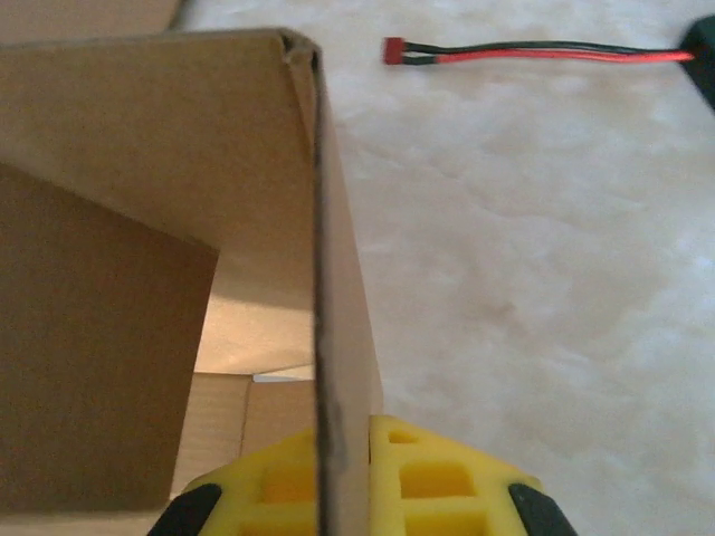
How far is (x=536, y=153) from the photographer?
215mm

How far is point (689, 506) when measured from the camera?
0.505ft

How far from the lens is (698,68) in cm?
21.3

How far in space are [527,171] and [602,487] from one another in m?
0.138

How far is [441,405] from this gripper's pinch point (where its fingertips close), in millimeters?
93

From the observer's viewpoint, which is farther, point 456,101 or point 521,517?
point 456,101

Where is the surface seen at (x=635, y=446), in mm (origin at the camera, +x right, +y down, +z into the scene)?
(104, 65, 163)

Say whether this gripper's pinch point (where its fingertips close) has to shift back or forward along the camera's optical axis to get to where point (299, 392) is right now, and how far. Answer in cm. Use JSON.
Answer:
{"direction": "forward", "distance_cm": 8.6}

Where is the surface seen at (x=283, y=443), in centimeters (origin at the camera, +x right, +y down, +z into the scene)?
(-1.3, 3.0, 7.7)

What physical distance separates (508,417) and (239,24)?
0.276m

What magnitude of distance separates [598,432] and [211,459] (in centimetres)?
15.3

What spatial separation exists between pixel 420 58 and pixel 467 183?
0.081 meters

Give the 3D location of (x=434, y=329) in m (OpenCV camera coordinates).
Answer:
(0.033, 0.025, 0.190)

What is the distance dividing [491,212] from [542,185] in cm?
2.8

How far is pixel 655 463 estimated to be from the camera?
0.160 m

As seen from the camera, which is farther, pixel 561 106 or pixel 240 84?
pixel 561 106

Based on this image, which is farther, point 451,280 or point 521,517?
point 451,280

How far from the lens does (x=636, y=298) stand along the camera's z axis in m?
0.183

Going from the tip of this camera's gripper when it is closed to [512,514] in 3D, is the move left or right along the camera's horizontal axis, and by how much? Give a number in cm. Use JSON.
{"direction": "right", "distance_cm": 1.9}

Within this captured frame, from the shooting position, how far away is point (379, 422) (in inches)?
3.36

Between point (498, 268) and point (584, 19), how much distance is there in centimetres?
16.0

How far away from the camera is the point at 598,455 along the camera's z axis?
6.44 inches

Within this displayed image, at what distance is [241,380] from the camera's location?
0.616 feet

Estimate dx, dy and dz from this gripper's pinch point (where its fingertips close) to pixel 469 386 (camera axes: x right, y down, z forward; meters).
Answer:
(0.045, 0.011, 0.086)

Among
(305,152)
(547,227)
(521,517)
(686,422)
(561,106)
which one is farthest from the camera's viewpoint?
(561,106)

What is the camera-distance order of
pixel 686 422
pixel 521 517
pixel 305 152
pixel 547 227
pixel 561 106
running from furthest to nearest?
pixel 561 106 > pixel 547 227 > pixel 686 422 > pixel 305 152 > pixel 521 517

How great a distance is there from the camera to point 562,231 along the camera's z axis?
19.8 centimetres
